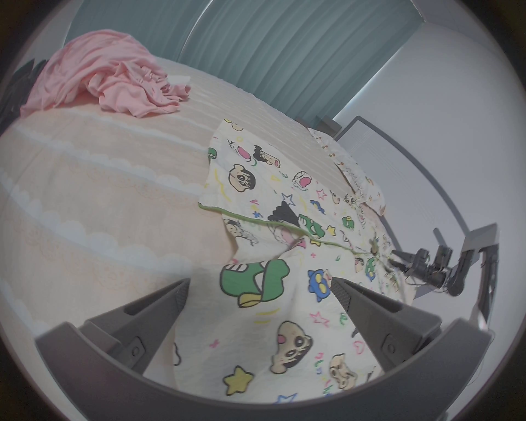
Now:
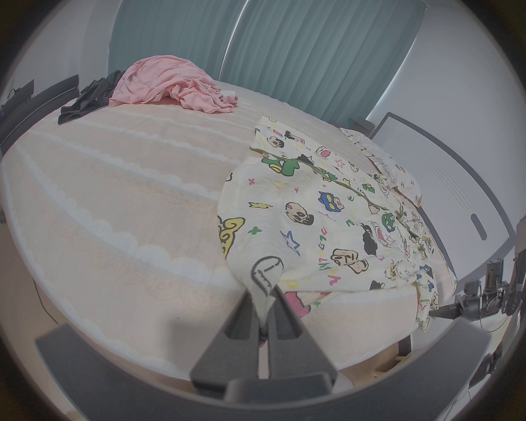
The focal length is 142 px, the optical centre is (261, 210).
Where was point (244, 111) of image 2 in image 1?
[197, 108]
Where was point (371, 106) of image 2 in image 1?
[341, 107]
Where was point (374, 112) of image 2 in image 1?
[342, 113]
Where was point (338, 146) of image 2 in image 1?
[310, 155]
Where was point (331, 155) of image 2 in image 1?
[311, 184]
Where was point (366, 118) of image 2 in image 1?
[334, 119]
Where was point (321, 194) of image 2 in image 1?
[311, 276]
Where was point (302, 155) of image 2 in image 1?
[283, 204]
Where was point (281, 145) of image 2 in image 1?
[251, 184]
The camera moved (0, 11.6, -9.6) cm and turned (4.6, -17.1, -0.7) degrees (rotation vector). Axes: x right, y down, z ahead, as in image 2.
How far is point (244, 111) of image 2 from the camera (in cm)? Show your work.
Match in image 1: (197, 108)
Lens distortion: too large to triangulate
Depth ~ 39.6 cm
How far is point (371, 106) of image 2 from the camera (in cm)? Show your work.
Match in image 1: (341, 107)
Lens distortion: too large to triangulate
Depth ~ 111.4 cm
